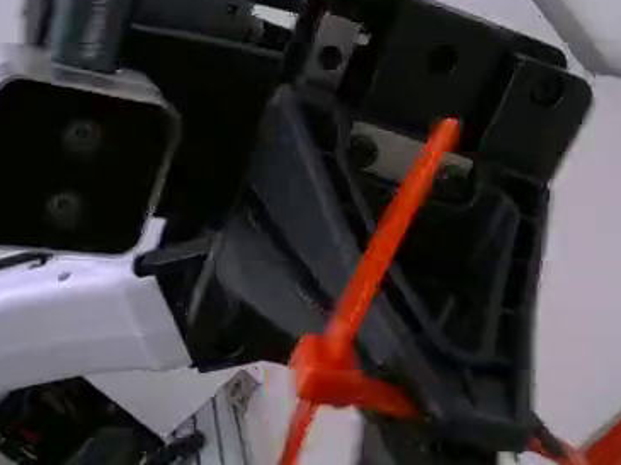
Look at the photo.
**Question:** Estimate how far from the lens the spot at pixel (150,31) is. In meters, please.
**Answer:** 0.151 meters

**Question:** how much further is the spot at pixel (570,394) than the spot at pixel (128,264) from the cam
In meters, please.
**Answer:** 0.327 meters

**Question:** Work out how far the spot at pixel (126,53) is from the camera's viewpoint. In meters, please.
**Answer:** 0.150 meters

**Question:** Check whether the spot at pixel (45,278) lies at a greater depth than the spot at pixel (41,392). (Y/N)
**Answer:** N

**Question:** From where this photo was taken, how far away is the spot at pixel (376,99) (meters)?
**Answer:** 0.153 meters

**Question:** Calculate the distance from the spot at pixel (41,392) to the spot at pixel (570,394). In meters, please.
**Answer:** 1.690 meters

